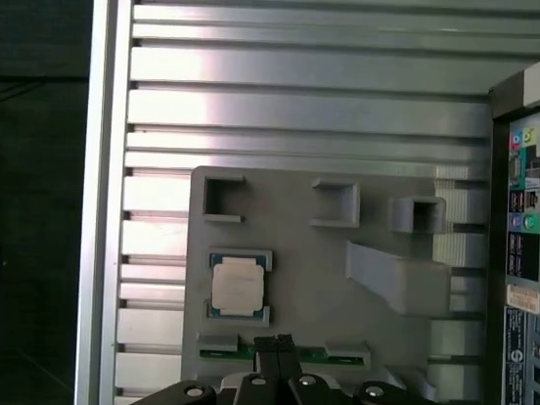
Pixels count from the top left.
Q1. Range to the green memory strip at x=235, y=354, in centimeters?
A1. I'd say 32.3 cm.

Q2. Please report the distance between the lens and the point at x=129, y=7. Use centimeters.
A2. Estimated at 35.1 cm.

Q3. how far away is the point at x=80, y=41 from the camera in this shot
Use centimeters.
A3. I'd estimate 118.7 cm.

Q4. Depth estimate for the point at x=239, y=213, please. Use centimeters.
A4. About 34.5 cm.

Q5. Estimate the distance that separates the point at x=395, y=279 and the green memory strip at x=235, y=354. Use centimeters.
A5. It's about 16.9 cm.

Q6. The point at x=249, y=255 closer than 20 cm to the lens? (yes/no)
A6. No.

